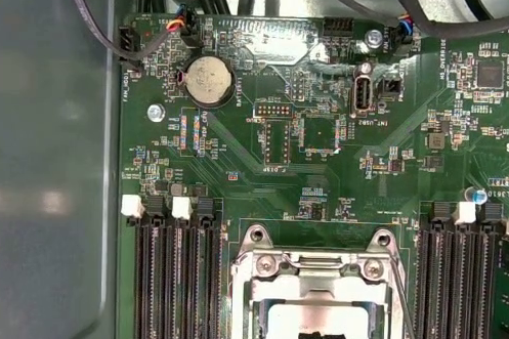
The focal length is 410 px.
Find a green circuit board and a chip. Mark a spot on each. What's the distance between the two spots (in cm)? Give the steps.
Green circuit board: pixel (285, 159), depth ≈ 17.9 cm
Chip: pixel (490, 70), depth ≈ 17.7 cm
Difference across the image ≈ 9.8 cm
Depth difference = 17.9 - 17.7 = 0.2 cm
Distance = √(difference across the image² + depth difference²) = √(9.8² + 0.2²) = 9.8 cm
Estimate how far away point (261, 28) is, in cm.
17.7
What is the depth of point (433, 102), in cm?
17.8
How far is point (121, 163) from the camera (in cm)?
17.9
